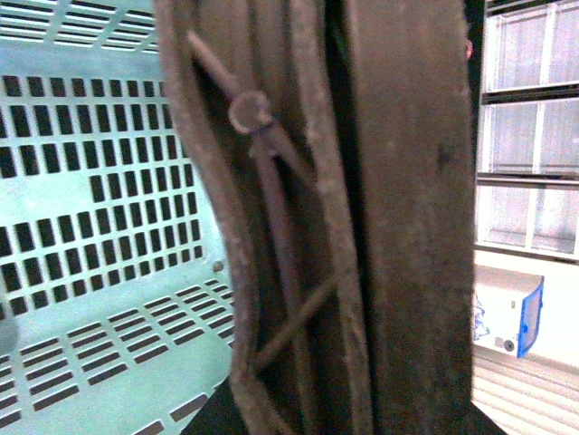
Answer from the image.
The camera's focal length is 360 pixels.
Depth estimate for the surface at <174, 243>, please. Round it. 31 centimetres
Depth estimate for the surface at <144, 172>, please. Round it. 28 centimetres
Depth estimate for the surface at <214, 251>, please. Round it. 33 centimetres
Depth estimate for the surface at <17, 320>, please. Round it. 25 centimetres
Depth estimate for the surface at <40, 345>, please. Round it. 26 centimetres
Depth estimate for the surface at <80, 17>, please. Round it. 19 centimetres
